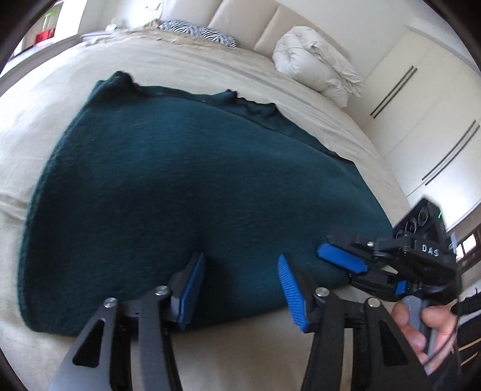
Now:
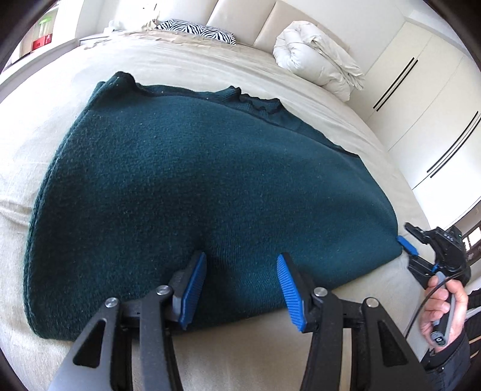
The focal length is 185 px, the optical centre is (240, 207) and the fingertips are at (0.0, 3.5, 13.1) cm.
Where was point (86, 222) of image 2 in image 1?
[79, 219]
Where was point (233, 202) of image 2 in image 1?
[224, 204]
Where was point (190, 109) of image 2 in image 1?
[186, 111]
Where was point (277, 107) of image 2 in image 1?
[273, 112]
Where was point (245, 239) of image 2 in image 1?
[236, 241]
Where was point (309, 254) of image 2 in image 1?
[299, 258]
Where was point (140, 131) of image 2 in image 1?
[136, 131]
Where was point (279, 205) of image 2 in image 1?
[269, 209]
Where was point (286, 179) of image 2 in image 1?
[277, 183]
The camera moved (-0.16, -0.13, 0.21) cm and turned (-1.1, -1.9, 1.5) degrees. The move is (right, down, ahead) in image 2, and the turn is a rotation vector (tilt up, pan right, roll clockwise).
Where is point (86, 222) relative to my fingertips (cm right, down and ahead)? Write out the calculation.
Match in image 1: (79, 219)
Lens distortion: too large to triangulate
Depth by eye ≈ 8.4 cm
Right of the camera ≈ -9.5 cm
Down from the camera ≈ 1.0 cm
Offset = (right, down, depth) − fingertips = (-9.5, 1.0, 8.4) − (0.0, 3.5, 13.1) = (-9.5, -2.5, -4.7) cm
Is that point where the fingertips would close? no
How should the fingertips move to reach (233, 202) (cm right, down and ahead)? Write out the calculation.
Match in image 1: (224, 204)
Lens distortion: small
Without the rotation = (224, 204) rotated by (1.1, 1.9, -1.5) degrees = (230, 201)
Disparity in x = 230 − 233 = -3 px, too small to triangulate
Depth by eye ≈ 13.9 cm
Right of the camera = (x − centre x) × depth / focal length = (233 − 240) × 13.9 / 185 = -0.5 cm
Down from the camera = (y − centre y) × depth / focal length = (202 − 207) × 13.9 / 185 = -0.4 cm
Offset = (right, down, depth) − fingertips = (-0.5, -0.4, 13.9) − (0.0, 3.5, 13.1) = (-0.5, -3.9, 0.8) cm
Is that point where the fingertips would close? no
